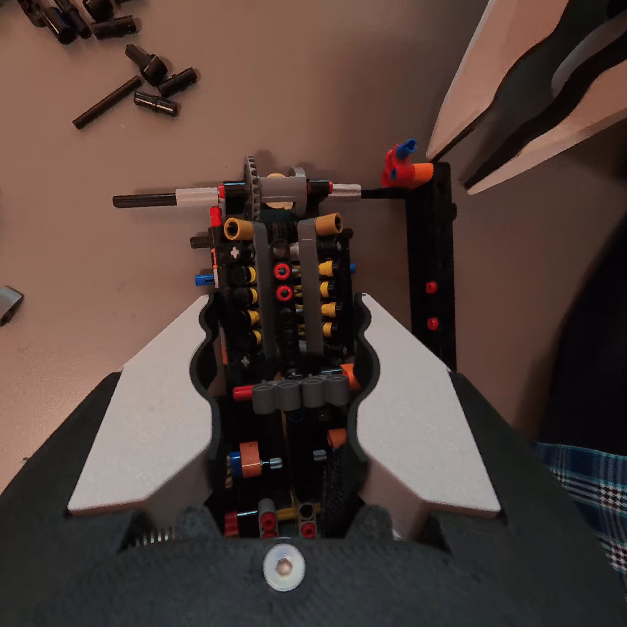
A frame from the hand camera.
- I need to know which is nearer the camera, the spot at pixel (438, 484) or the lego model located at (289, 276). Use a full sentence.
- In the depth comparison of the spot at pixel (438, 484) and the lego model located at (289, 276), the closer one is the spot at pixel (438, 484).
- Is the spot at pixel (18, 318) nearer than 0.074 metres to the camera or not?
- No
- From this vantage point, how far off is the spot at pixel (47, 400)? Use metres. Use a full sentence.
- In camera coordinates, the spot at pixel (47, 400) has a depth of 0.137 metres.
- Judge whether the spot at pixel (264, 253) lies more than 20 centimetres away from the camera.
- No
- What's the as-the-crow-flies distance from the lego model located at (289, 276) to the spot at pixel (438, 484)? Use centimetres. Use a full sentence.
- The 3D distance between the lego model located at (289, 276) and the spot at pixel (438, 484) comes to 8.3 centimetres.
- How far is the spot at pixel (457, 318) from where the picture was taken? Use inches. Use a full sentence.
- Looking through the camera, the spot at pixel (457, 318) is about 7.3 inches away.
